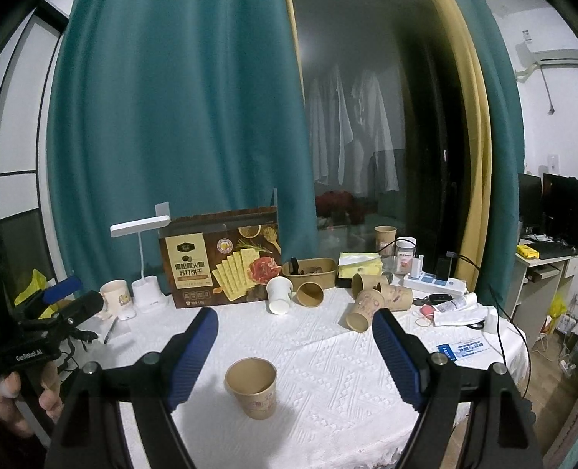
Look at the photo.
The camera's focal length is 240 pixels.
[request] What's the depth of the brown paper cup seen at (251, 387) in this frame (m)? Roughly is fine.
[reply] The depth is 0.31 m.
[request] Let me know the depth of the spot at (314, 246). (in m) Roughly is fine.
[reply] The camera is 0.75 m from the spot at (314, 246).
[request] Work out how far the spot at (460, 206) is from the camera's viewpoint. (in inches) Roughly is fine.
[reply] Around 35 in.
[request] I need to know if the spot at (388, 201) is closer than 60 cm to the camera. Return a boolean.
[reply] False
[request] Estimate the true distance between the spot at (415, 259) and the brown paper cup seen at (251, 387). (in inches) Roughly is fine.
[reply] About 21 in, straight-line.
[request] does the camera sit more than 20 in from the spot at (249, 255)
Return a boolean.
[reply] True
